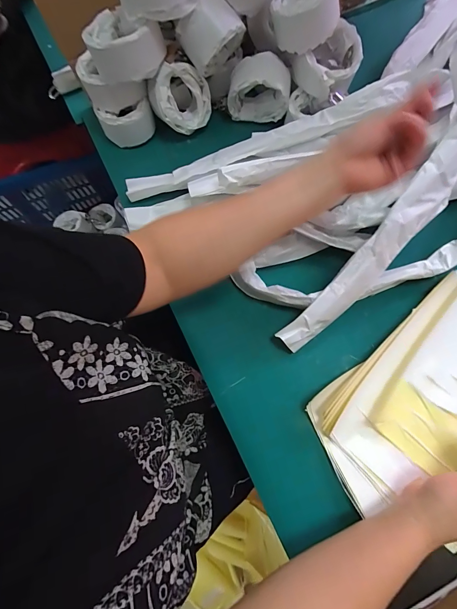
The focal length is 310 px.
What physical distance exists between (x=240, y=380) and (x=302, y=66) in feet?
1.541

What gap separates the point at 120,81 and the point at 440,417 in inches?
23.69

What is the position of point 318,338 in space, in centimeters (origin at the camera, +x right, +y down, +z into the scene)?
(12.4, 4.5, 42.3)

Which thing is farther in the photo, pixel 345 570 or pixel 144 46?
pixel 144 46

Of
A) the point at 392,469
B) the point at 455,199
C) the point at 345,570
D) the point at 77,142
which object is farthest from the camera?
the point at 77,142

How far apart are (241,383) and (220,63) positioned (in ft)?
1.634

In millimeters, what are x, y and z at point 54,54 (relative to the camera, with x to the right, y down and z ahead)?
(-446, -648, 791)

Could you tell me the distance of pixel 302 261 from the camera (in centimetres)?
44.9

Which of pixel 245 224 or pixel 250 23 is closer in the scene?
pixel 245 224

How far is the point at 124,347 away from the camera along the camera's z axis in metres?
0.275

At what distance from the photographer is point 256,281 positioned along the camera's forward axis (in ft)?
1.356

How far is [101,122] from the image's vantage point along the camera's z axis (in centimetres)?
50.1

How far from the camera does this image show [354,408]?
0.388 m

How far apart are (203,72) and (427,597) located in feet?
2.353

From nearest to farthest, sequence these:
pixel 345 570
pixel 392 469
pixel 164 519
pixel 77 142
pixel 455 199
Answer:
pixel 164 519 < pixel 345 570 < pixel 392 469 < pixel 455 199 < pixel 77 142

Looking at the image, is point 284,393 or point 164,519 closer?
point 164,519

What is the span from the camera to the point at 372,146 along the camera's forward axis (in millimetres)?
285

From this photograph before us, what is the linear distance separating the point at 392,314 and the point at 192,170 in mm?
355

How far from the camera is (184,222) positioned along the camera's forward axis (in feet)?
1.068

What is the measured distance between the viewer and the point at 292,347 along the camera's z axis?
40.0 cm

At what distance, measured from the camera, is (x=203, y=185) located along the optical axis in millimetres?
432

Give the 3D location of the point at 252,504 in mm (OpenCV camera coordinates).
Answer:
(76, 604, 978)

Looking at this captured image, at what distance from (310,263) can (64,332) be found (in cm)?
34.3
